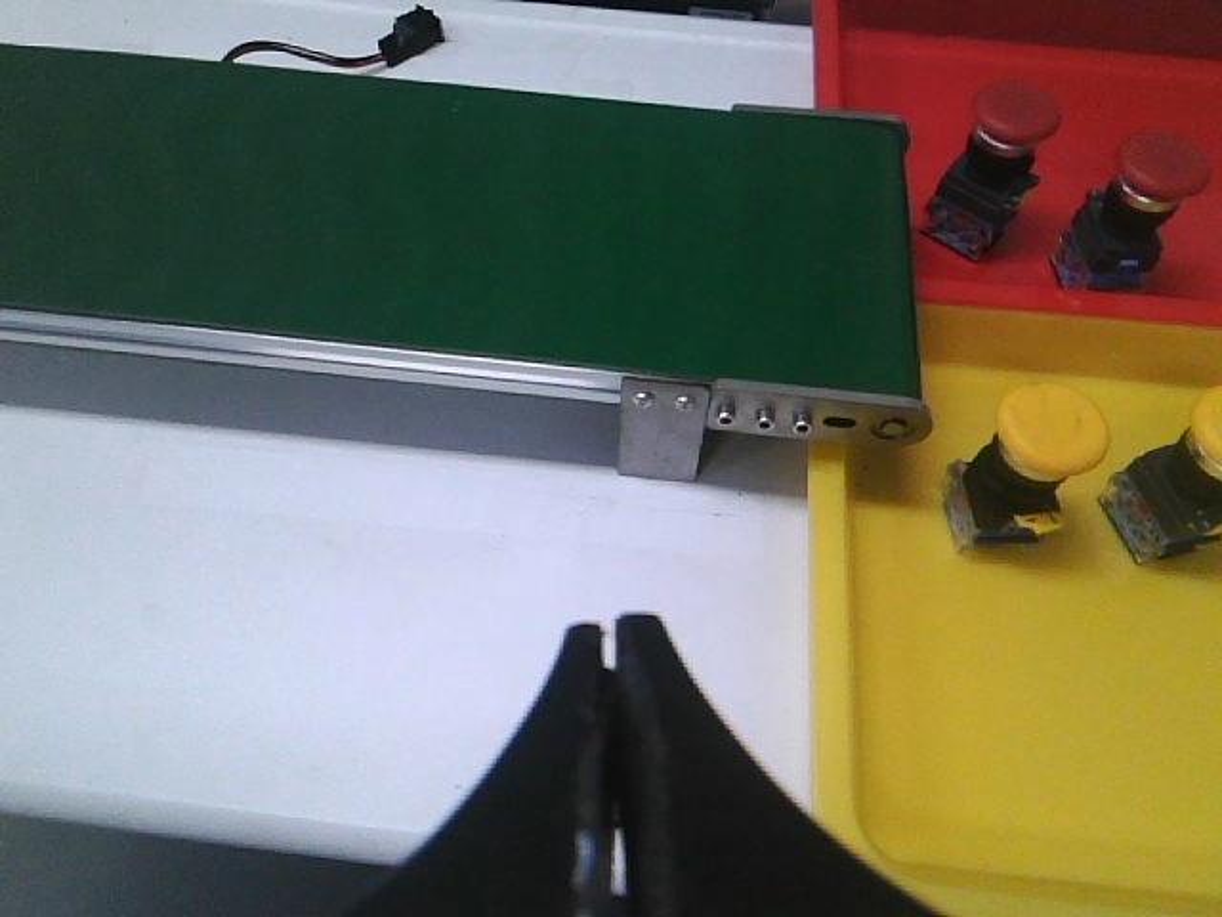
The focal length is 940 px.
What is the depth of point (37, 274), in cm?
36.7
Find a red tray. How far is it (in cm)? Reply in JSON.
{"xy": [1127, 67], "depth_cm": 54.9}
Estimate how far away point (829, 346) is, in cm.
35.4
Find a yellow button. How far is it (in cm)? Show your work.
Pixel: (1051, 428)
Endpoints: (1000, 443), (1102, 417)
Span in the image = sqrt((1102 - 1000)**2 + (443 - 417)**2) = 105 px
Physical span ~ 3.6 cm
Distance = focal length * physical span / span in the image = 940 * 3.6 / 105 = 32.2 cm
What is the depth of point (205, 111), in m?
0.417
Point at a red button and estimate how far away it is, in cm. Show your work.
Pixel: (1016, 113)
Endpoints: (974, 99), (1057, 127)
Span in the image = sqrt((1057 - 974)**2 + (127 - 99)**2) = 88 px
Physical span ~ 3.7 cm
Distance = focal length * physical span / span in the image = 940 * 3.7 / 88 = 39.5 cm
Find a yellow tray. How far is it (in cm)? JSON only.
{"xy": [1020, 698], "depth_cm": 35.2}
